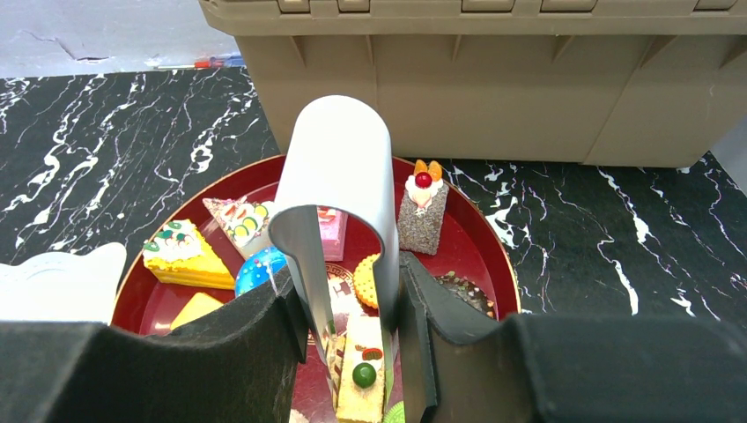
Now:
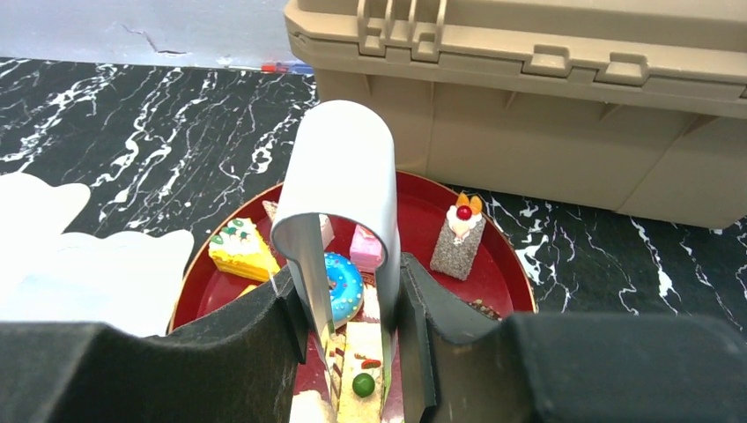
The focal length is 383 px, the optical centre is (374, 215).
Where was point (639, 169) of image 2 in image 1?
[600, 112]
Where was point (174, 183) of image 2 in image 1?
[104, 195]
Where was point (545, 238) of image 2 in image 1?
[514, 200]
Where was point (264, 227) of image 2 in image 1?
[207, 226]
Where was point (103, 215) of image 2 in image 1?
[20, 240]
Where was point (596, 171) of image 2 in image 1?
[557, 120]
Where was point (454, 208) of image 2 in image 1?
[413, 177]
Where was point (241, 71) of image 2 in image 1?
[173, 70]
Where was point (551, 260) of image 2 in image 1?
[524, 221]
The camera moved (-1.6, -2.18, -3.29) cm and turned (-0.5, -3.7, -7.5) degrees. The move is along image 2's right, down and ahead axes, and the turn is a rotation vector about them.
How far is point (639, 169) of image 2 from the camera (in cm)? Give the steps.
Match in image 1: (600, 112)
Lens distortion: small
Without the rotation = (600, 112) rotated by (0.5, 3.7, 7.5) degrees = (648, 137)
Disparity in y = 137 - 169 = -32 px
Pixels from centre = 137 - 215 = -78 px
Depth = (focal length * move down - pixels from centre * move ahead) / disparity = (383 * (-2.18) - (-78) * (-3.29)) / (-32) = (-834.94 - 256.62) / (-32) = -1091.56 / (-32) = 34.1 cm
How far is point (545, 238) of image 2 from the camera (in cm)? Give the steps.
Match in image 1: (514, 200)
Lens distortion: small
Without the rotation = (514, 200) rotated by (0.5, 3.7, 7.5) degrees = (544, 217)
Disparity in y = 217 - 238 = -21 px
Pixels from centre = 217 - 215 = 2 px
Depth = (focal length * move down - pixels from centre * move ahead) / disparity = (383 * (-2.18) - 2 * (-3.29)) / (-21) = (-834.94 - (-6.58)) / (-21) = -828.36 / (-21) = 39.4 cm
